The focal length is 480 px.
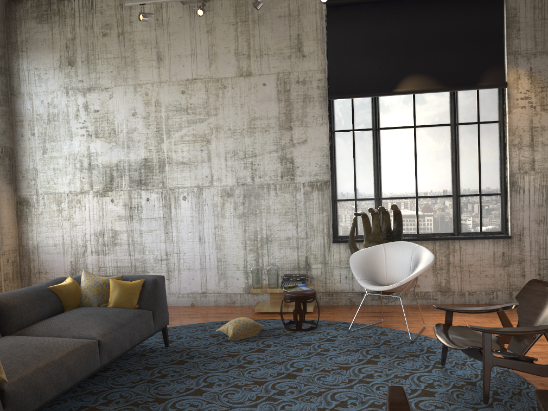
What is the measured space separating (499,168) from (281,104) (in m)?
3.30

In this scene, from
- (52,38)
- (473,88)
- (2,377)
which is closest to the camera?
(2,377)

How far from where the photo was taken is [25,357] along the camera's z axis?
3.32 meters

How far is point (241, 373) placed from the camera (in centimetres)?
440

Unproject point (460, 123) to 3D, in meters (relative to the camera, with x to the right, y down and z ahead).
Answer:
(2.69, -1.19, 7.00)

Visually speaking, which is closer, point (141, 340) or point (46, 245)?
point (141, 340)

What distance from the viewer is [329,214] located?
7.19 m

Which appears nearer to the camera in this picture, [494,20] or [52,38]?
[494,20]

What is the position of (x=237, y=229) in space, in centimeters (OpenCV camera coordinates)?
(-56, 37, 740)

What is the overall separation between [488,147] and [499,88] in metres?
0.84

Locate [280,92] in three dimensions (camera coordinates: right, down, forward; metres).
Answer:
(0.09, -1.69, 7.28)

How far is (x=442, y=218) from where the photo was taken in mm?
7054

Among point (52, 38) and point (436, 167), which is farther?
point (52, 38)

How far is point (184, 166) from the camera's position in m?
7.52

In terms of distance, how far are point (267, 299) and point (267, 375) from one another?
3.02 m

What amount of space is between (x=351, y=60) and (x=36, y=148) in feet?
17.1

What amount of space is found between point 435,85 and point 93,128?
5.28m

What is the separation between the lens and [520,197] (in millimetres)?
6793

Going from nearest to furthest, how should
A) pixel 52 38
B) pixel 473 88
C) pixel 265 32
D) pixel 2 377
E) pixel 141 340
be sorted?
pixel 2 377
pixel 141 340
pixel 473 88
pixel 265 32
pixel 52 38

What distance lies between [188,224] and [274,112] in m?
2.19

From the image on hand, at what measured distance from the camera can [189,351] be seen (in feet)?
16.8

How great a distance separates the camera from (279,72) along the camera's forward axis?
728 cm

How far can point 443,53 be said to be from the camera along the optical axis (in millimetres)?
6910
